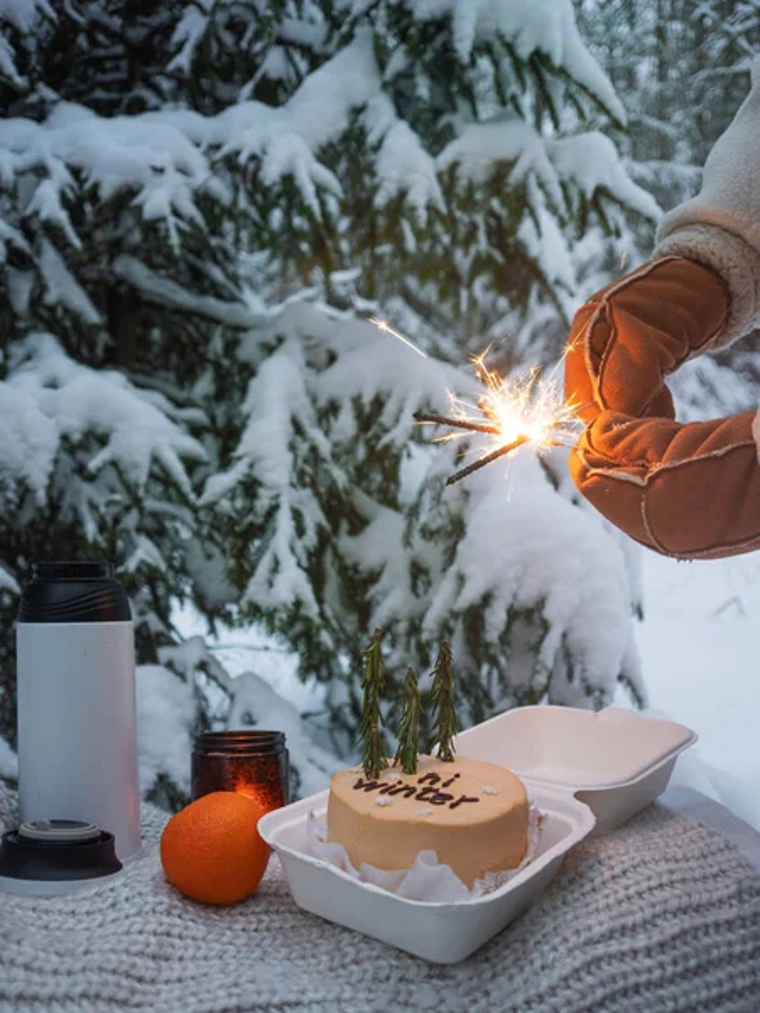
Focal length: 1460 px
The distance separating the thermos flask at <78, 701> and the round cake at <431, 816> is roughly 24.9 cm.
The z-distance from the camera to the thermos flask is 89.6 cm.
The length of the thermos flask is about 18.4 cm.
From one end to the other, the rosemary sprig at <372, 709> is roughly 8.6 cm.
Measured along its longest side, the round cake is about 10.8 cm.
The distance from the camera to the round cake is 77.6 cm.
